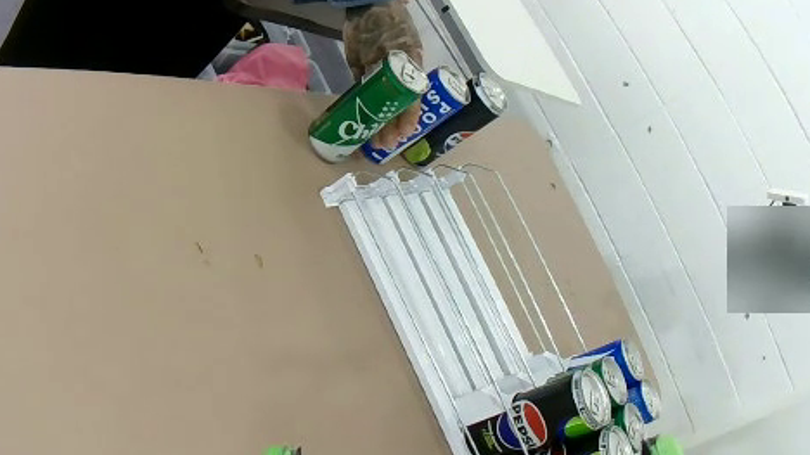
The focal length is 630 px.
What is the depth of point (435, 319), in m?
0.649
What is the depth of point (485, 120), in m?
0.705
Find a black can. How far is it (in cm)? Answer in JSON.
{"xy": [485, 108], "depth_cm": 68.9}
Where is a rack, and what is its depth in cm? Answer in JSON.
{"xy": [445, 244], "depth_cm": 72.9}
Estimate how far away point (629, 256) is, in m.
1.944
